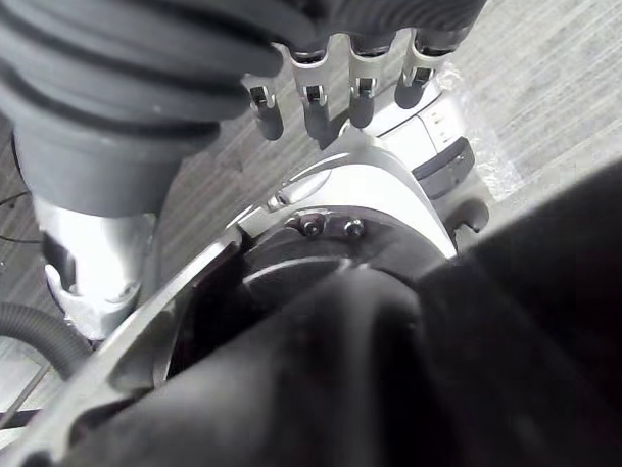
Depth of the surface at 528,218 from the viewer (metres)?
0.086
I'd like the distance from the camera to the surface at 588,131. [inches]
22.9
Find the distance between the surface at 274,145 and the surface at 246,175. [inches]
3.6
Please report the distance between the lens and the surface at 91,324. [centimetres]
16.7
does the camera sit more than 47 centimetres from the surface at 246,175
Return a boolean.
True
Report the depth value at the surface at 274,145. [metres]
0.666
